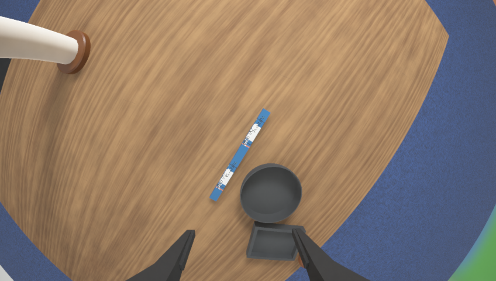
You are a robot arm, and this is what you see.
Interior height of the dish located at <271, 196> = 0.026m
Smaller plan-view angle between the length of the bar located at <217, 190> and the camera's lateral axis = 59 deg
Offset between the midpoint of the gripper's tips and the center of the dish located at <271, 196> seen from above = 0.086m
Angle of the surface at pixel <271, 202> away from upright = 90 deg
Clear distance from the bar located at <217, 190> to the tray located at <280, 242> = 0.084m
